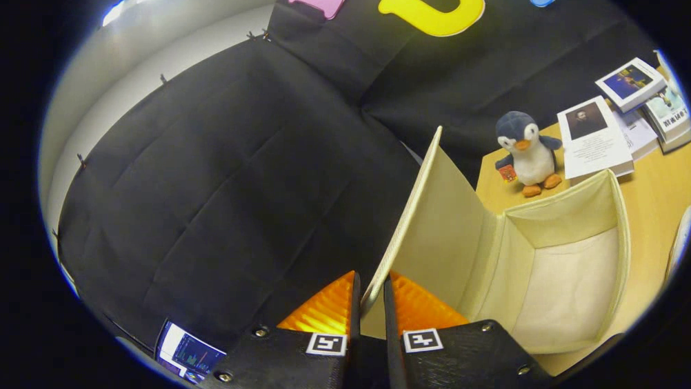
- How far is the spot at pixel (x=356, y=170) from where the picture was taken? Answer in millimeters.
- 883 millimeters
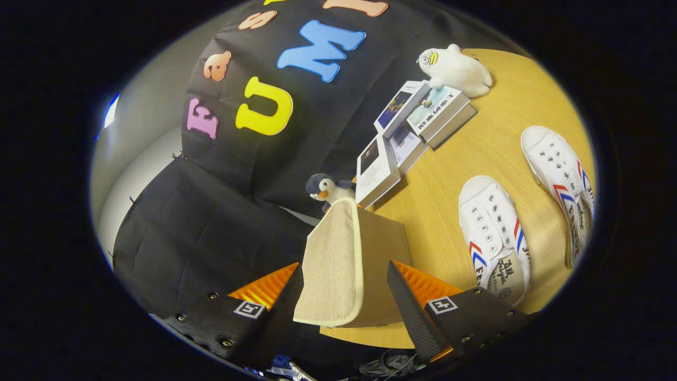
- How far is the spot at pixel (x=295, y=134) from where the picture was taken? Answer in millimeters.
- 809 millimeters
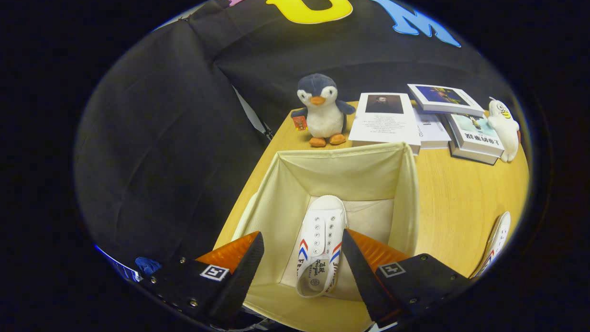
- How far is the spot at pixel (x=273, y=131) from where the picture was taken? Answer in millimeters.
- 1080 millimeters
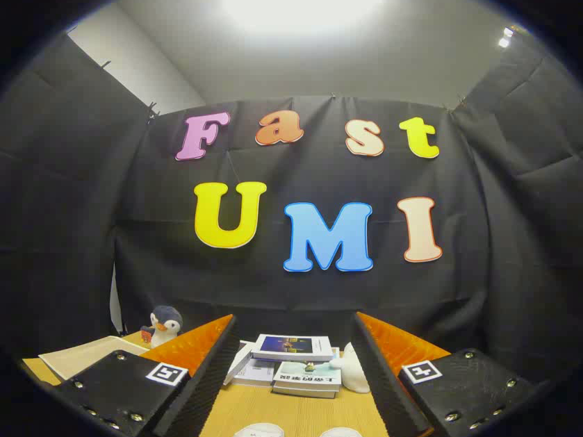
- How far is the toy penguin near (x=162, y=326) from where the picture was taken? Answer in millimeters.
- 527 millimeters
